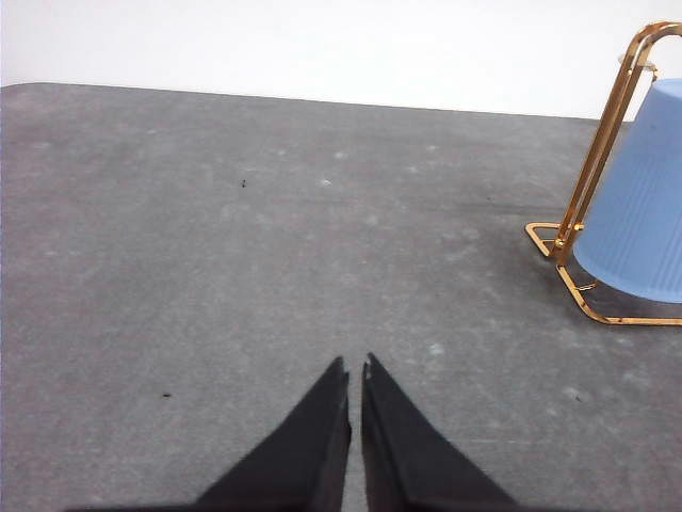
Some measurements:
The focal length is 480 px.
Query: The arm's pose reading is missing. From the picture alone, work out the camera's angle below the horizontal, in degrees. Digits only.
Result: 34
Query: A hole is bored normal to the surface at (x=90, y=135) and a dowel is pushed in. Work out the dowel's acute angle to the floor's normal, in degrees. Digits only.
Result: 0
